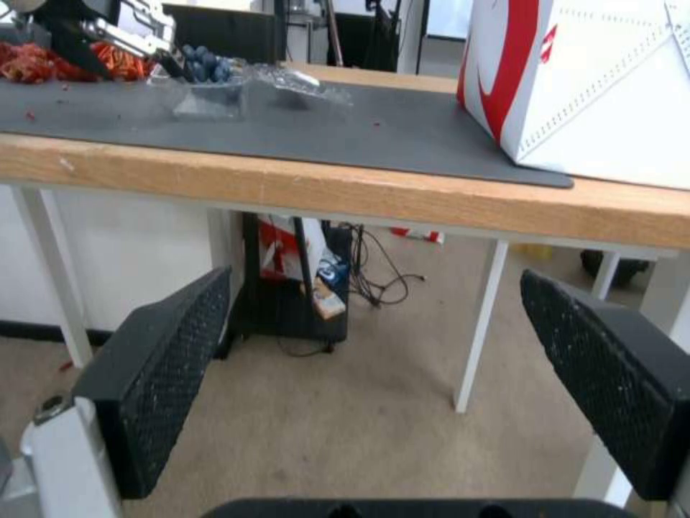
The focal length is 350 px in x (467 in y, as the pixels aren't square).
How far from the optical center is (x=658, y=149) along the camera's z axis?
290mm

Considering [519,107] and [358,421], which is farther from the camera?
[358,421]

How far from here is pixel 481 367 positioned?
4.270ft

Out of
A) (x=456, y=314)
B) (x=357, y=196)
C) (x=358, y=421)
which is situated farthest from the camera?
(x=456, y=314)

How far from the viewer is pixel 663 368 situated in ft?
0.23

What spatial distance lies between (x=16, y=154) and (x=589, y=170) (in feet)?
1.54

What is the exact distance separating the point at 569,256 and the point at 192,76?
2.19 metres

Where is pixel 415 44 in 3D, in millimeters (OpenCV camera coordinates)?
(503, -1159, 2497)

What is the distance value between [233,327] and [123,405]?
1.25m

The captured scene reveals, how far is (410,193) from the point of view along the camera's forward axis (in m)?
0.26

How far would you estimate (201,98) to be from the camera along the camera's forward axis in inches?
14.05

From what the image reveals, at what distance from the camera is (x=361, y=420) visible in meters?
1.10

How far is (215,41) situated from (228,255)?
0.63 metres

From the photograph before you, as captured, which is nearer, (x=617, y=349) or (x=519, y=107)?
(x=617, y=349)

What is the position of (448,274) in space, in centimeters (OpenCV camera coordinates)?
(51.9, 5.8, 177.0)

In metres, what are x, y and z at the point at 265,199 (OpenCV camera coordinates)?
(-0.062, -0.035, 0.269)

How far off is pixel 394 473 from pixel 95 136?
94.1cm

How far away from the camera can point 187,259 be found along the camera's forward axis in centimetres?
108.8

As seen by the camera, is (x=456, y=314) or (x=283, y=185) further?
(x=456, y=314)

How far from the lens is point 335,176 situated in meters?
0.26

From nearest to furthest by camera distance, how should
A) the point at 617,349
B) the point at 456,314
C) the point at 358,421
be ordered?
the point at 617,349 < the point at 358,421 < the point at 456,314

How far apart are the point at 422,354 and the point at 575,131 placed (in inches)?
43.29

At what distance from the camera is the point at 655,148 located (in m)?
0.29
